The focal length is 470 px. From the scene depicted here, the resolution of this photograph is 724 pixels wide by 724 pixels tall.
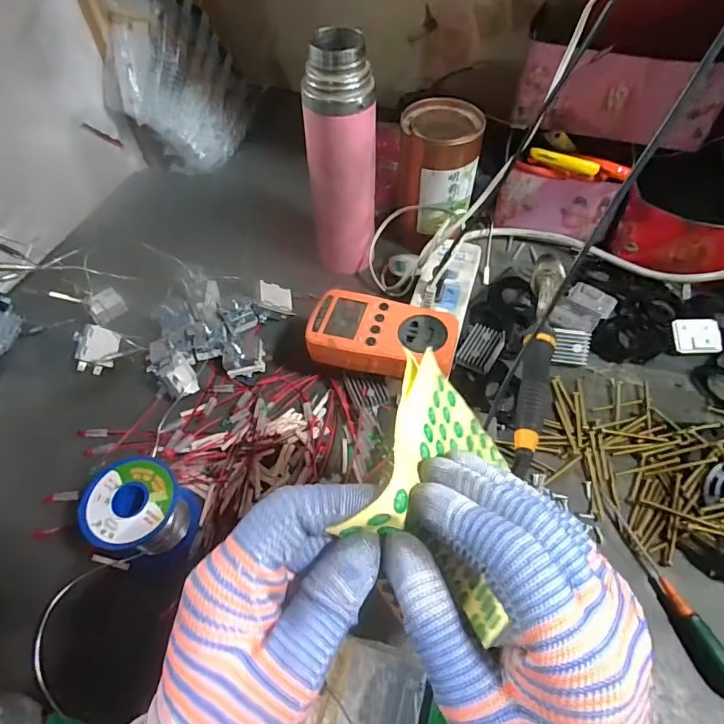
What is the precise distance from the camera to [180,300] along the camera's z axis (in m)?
0.483

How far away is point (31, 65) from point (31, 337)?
0.291 m

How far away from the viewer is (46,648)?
0.326m

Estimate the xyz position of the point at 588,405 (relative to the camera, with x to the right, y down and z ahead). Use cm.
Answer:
(21.4, 4.1, 44.2)

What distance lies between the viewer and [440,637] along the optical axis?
0.166m

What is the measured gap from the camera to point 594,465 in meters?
0.399

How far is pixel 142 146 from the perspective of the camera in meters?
0.670

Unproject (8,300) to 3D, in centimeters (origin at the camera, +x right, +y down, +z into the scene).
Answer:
(-36.0, -6.2, 47.7)

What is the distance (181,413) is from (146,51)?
1.408 ft

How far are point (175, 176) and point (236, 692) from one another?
0.651 metres

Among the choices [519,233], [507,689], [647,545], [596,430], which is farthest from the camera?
[519,233]

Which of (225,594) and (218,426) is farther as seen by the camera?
(218,426)

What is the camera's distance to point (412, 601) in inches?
6.71

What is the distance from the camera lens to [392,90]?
0.717m

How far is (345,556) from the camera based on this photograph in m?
0.179

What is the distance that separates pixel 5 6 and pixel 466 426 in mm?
604

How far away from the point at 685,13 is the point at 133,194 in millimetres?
697

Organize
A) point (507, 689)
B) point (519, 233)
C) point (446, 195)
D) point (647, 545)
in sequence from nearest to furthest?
point (507, 689)
point (647, 545)
point (446, 195)
point (519, 233)

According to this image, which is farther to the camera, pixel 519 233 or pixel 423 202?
pixel 519 233

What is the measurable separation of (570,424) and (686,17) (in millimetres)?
484

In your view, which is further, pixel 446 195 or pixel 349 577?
pixel 446 195

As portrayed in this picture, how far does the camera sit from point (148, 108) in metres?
0.578

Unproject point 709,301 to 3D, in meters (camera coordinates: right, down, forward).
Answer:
(0.373, -0.065, 0.502)
